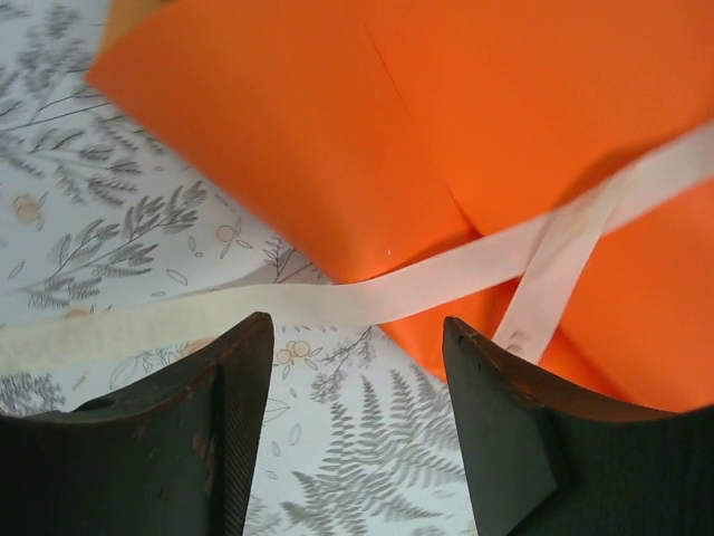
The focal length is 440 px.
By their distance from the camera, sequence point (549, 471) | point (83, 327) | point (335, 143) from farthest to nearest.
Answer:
point (83, 327) > point (335, 143) > point (549, 471)

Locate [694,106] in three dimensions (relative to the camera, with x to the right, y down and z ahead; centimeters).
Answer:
(18.9, -9.0, 23.9)

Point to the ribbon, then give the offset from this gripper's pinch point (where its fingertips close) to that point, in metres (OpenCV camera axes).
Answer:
(336, 299), offset (-0.010, -0.002, 0.083)

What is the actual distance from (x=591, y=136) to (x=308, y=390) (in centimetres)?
21.3

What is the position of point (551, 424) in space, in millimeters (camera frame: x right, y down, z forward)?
(30, 23, 65)

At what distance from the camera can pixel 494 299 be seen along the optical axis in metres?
0.23

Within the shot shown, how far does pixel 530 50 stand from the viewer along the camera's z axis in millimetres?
227

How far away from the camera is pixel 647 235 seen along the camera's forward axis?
23.4 centimetres

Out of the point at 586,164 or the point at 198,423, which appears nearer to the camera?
the point at 198,423

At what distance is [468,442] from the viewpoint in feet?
0.38

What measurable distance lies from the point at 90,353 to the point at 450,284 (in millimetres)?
193

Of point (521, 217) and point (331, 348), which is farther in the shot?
point (331, 348)

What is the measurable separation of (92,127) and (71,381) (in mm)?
135

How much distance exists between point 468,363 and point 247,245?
0.535ft

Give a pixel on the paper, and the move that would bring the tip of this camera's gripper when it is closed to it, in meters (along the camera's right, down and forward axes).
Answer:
[446, 124], offset (0.047, -0.093, 0.076)

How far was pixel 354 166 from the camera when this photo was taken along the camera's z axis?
21.2cm

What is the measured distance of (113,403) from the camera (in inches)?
2.92

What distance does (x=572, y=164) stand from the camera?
23.7cm

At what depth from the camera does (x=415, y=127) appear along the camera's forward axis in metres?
0.22
